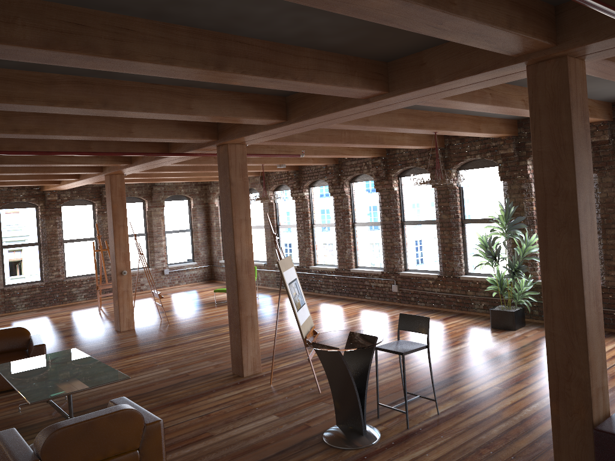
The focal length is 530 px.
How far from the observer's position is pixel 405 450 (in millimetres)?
4635

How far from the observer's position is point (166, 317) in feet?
37.8

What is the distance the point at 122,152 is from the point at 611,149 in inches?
271

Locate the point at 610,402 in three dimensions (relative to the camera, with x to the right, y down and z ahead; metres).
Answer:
(3.05, 1.98, 5.36)

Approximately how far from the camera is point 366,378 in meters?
4.90

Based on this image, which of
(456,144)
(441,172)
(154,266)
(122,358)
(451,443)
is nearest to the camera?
(451,443)

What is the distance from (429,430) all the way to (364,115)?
314 cm

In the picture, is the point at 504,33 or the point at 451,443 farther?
the point at 451,443

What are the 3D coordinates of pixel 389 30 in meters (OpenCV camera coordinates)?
(0.58, -1.25, 3.80)

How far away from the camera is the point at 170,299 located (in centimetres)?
1407

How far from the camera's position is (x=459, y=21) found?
9.46 feet

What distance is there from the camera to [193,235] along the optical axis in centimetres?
1690

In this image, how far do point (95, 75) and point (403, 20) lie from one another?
279 cm

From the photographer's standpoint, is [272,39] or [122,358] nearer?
[272,39]

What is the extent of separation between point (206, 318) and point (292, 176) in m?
4.16

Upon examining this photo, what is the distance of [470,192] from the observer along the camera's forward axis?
9.92 meters

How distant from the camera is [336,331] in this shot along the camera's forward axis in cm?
530

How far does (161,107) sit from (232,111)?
2.49ft

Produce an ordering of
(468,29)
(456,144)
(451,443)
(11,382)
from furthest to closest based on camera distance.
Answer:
(456,144)
(11,382)
(451,443)
(468,29)

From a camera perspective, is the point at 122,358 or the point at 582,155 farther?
the point at 122,358

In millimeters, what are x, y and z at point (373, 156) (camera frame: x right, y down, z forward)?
(1348, -1017, 10909)

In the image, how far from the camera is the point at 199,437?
520cm

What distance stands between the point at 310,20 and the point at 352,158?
852 centimetres
